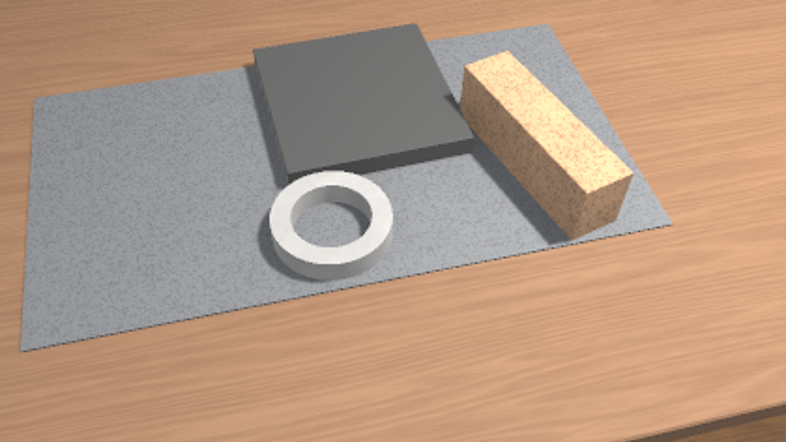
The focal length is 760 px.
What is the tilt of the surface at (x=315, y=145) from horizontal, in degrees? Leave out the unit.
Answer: 0
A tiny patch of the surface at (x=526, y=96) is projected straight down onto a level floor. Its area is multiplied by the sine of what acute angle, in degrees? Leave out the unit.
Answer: 90
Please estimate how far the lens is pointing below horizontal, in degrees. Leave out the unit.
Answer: 50
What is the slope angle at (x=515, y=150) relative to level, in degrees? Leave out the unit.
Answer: 90
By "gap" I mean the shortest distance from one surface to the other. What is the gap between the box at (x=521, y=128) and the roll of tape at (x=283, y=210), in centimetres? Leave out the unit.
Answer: 14
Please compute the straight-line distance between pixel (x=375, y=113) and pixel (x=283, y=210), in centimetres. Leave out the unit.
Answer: 16
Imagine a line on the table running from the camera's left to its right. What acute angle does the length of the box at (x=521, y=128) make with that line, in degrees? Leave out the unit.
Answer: 61
